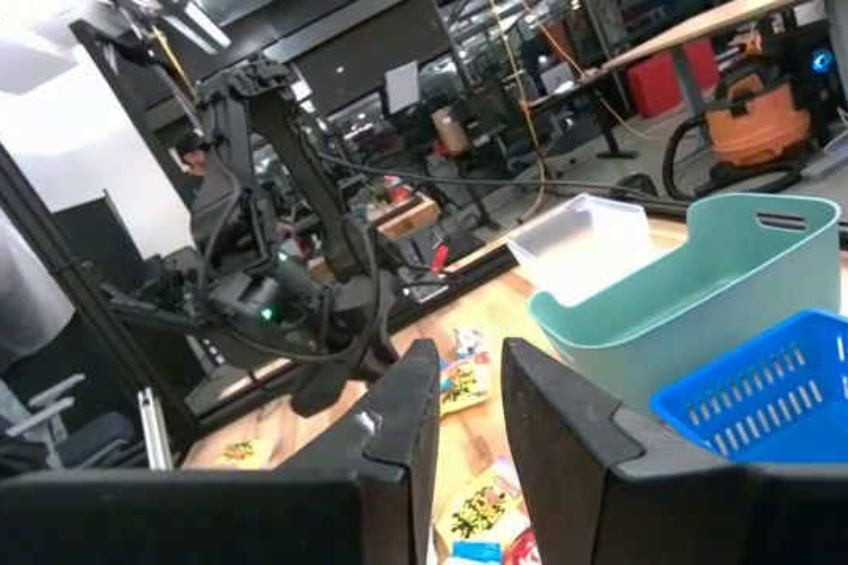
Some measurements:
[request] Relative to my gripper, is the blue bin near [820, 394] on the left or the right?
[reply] It's right for the blue bin near [820, 394].
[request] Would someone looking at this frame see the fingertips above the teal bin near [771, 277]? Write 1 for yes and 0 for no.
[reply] 0.
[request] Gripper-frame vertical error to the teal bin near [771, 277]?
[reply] It's 0.051 metres down.
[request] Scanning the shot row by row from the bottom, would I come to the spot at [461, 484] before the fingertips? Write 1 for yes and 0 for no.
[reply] 1.
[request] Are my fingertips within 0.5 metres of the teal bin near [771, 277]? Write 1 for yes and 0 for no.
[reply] 1
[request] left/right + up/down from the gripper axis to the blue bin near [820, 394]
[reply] You'd move 0.211 metres right and 0.107 metres down.
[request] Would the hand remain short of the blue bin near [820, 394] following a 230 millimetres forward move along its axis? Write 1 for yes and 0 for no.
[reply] 0
